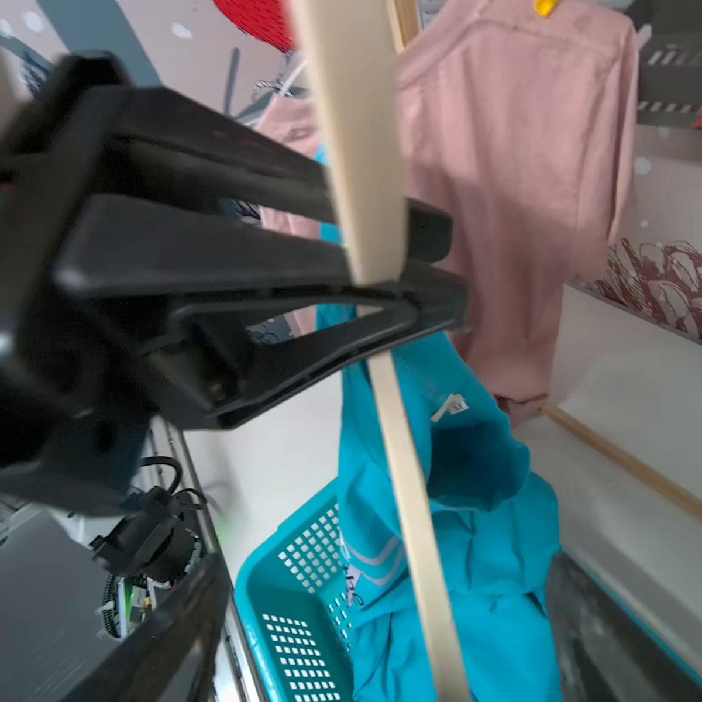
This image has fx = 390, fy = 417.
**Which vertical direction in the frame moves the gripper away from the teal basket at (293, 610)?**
up

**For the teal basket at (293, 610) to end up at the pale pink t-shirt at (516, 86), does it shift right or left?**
right

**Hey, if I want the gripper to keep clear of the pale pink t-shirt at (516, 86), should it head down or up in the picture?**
down

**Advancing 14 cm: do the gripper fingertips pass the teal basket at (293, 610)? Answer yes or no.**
no

